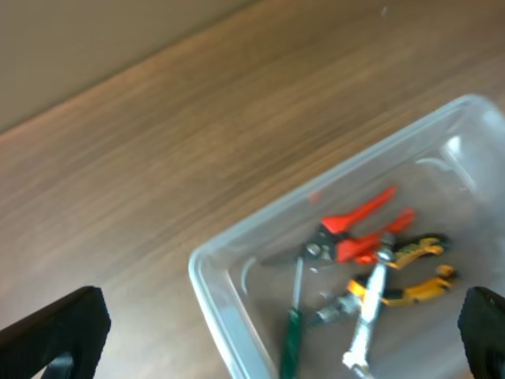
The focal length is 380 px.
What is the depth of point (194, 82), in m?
0.49
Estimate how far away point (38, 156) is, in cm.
46.8
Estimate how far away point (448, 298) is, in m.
0.39
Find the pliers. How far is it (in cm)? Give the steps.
Position in the image: (331, 246)
Endpoints: (328, 216), (349, 260)
Size in the image = sqrt((349 - 328)^2 + (260 - 216)^2) = 49 px
Real size: about 5.1 cm
Distance from the camera = focal length * real size / size in the image = 380 * 5.1 / 49 = 39.6 cm
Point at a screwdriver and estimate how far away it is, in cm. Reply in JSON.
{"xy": [292, 342], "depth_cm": 37.6}
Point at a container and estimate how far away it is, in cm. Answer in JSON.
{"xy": [488, 194], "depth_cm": 41.9}
